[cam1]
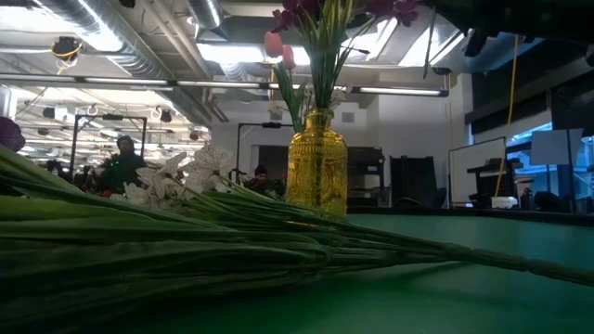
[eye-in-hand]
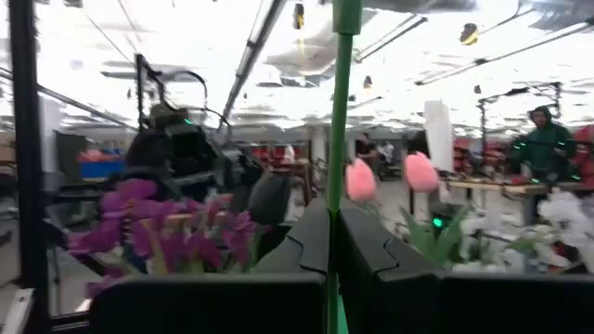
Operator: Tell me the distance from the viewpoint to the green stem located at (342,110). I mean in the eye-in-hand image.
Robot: Close to 0.09 m.
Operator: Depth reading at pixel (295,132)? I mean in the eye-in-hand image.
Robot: Roughly 5.62 m from the viewpoint.
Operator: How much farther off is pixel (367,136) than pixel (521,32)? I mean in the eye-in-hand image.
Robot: 1.95 m behind.
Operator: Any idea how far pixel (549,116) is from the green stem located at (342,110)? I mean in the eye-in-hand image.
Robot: It comes to 3.93 m.
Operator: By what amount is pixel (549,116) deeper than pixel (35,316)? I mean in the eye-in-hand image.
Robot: About 2.45 m further away.
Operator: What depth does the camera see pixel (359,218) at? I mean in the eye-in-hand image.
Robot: 0.09 m or so.
